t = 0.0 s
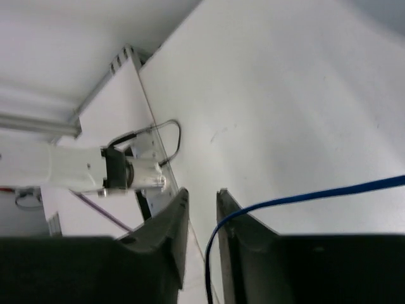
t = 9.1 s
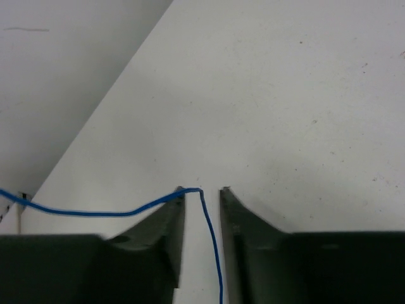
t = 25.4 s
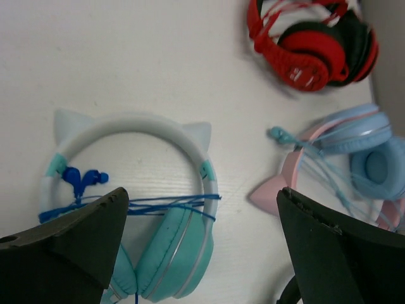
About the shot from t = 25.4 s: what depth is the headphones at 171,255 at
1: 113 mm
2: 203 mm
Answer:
2
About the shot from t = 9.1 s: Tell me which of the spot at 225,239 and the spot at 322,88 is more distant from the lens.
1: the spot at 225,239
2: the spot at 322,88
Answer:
2
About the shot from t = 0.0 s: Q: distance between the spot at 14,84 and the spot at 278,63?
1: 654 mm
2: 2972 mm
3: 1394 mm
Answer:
1
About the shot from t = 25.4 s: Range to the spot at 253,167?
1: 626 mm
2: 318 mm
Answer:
2
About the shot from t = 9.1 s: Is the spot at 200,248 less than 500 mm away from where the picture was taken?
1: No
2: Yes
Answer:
2
